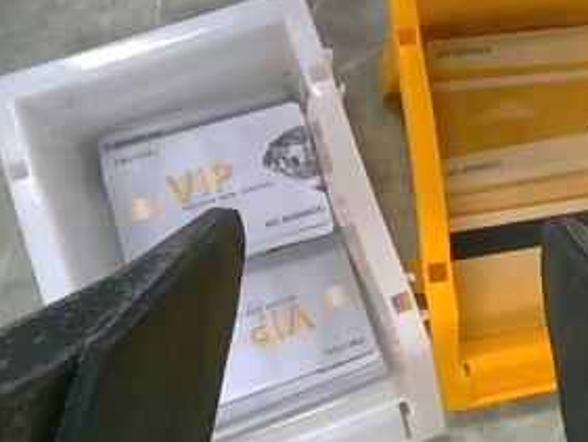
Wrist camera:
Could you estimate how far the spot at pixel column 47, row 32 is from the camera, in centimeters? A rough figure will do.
It's roughly 38 centimeters from the lens.
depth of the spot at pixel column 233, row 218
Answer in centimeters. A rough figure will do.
The camera is 15 centimeters from the spot at pixel column 233, row 218.
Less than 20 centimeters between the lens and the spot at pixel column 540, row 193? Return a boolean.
False
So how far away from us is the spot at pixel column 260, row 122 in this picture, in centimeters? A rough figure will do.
It's about 35 centimeters away.
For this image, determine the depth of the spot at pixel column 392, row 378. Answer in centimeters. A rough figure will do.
Depth: 34 centimeters.
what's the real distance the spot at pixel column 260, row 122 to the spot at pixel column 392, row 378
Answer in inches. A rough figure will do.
Around 5 inches, point to point.
